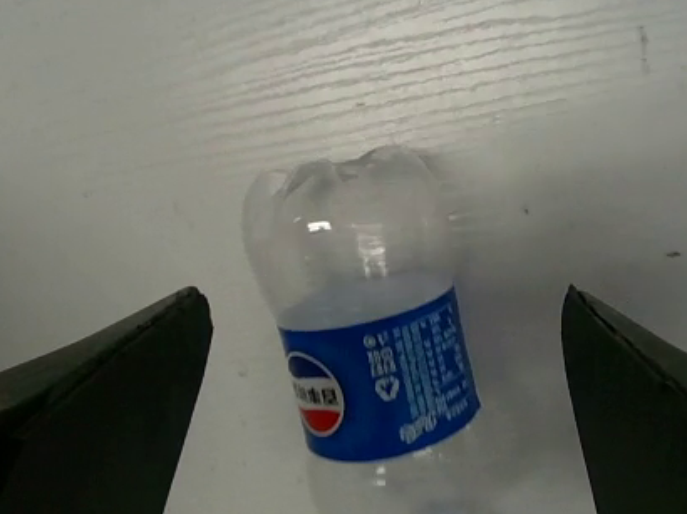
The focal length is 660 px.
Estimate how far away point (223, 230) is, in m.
0.25
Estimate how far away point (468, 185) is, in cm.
23.2
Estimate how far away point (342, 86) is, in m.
0.23
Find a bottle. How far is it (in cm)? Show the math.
Location: (347, 238)
Endpoints: (300, 409), (471, 375)
Size in the image = √((471 − 300)² + (409 − 375)²) = 174 px
Actual size ≈ 5.3 cm
Depth = focal length × actual size / size in the image = 660 × 5.3 / 174 = 20.1 cm
